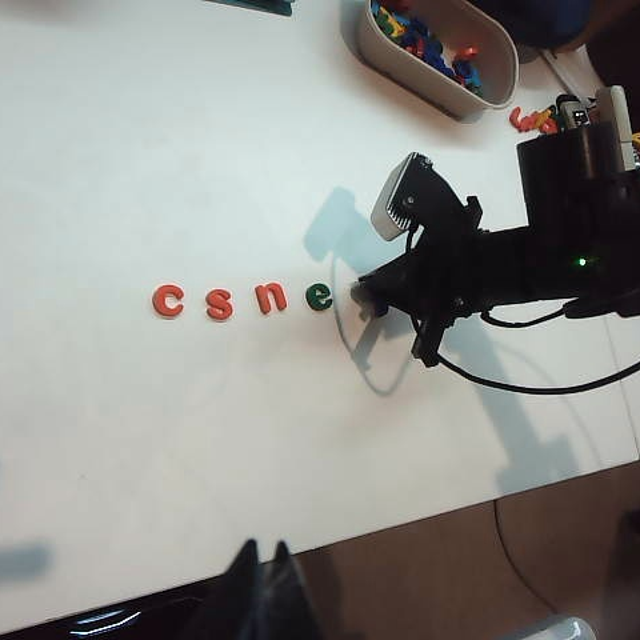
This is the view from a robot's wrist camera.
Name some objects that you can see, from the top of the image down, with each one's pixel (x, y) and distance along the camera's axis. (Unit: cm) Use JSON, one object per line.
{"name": "beige plastic bin", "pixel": [458, 24], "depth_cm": 65.7}
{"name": "red letter n", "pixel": [263, 292], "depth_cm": 49.5}
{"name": "red letter s", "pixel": [220, 308], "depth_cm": 47.5}

